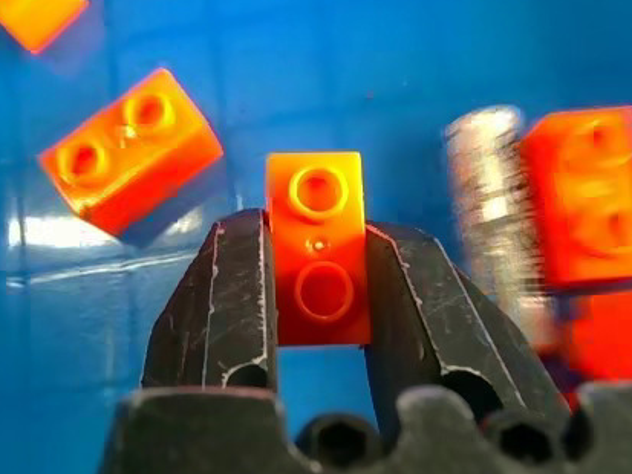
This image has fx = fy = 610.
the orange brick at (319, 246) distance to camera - 10 cm
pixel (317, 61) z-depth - 14 cm
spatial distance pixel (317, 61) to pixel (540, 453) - 10 cm
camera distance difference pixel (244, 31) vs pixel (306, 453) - 8 cm
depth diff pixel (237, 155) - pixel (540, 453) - 6 cm
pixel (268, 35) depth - 14 cm
